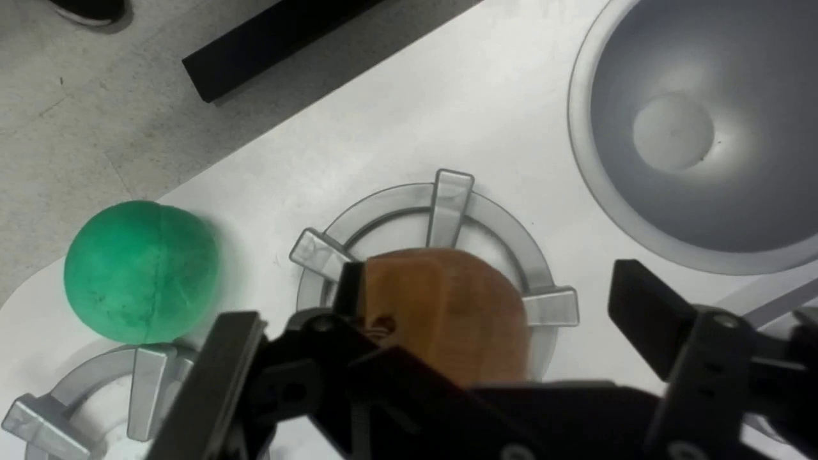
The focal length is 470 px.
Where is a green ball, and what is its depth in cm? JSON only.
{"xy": [143, 253], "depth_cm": 19.9}
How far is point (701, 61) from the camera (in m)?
0.236
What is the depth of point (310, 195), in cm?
25.1
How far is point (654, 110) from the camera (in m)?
0.244
